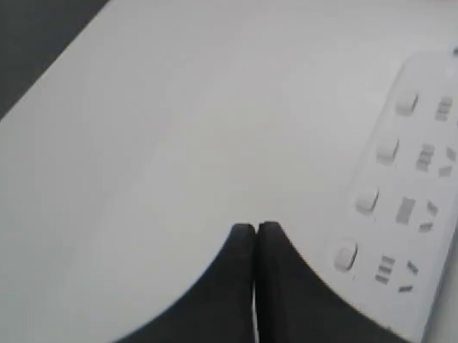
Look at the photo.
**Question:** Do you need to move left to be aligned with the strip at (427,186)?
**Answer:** Nope

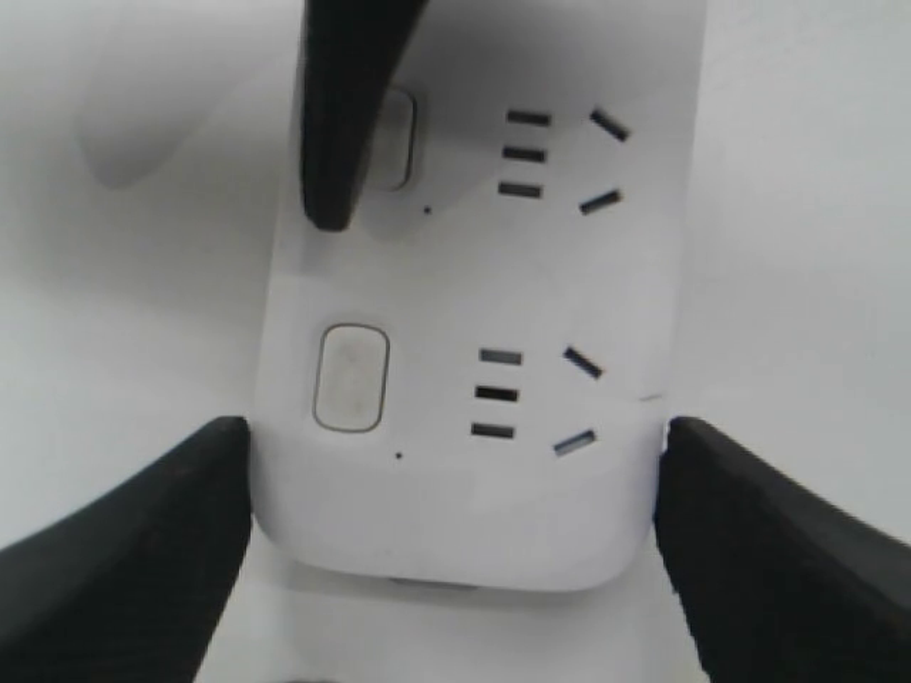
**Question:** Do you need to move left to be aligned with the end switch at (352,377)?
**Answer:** Yep

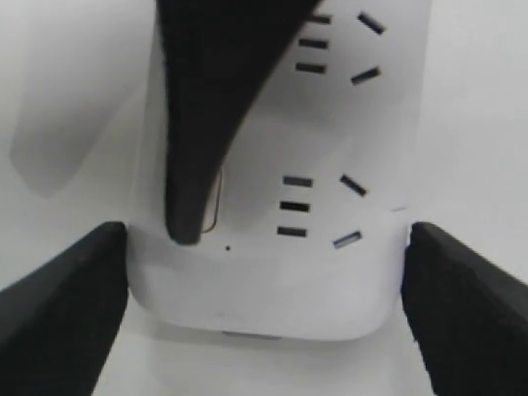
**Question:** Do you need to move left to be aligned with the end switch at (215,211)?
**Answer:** Yep

